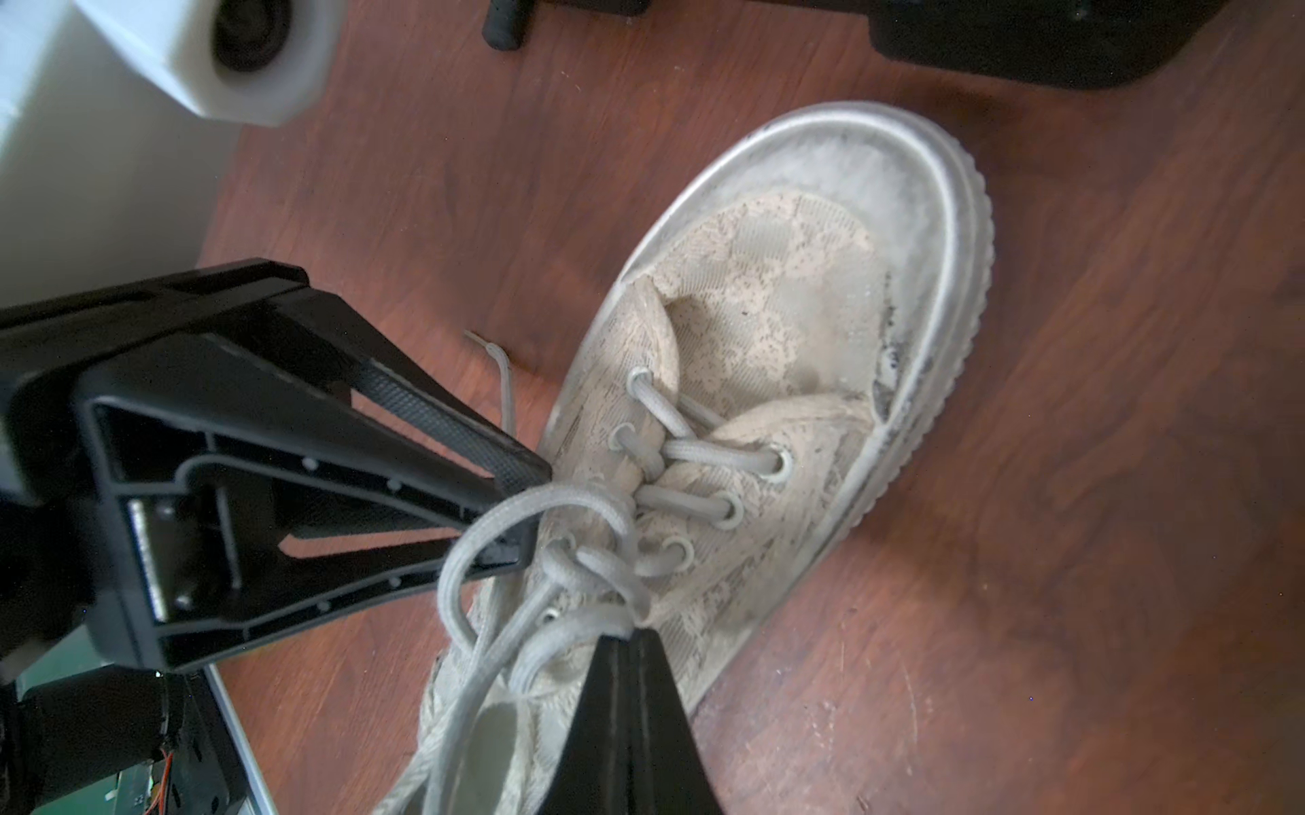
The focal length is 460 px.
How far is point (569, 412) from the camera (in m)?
0.135
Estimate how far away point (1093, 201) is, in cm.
12.0
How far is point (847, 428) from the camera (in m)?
0.102
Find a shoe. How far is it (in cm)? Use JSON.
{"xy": [777, 346], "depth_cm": 11.8}
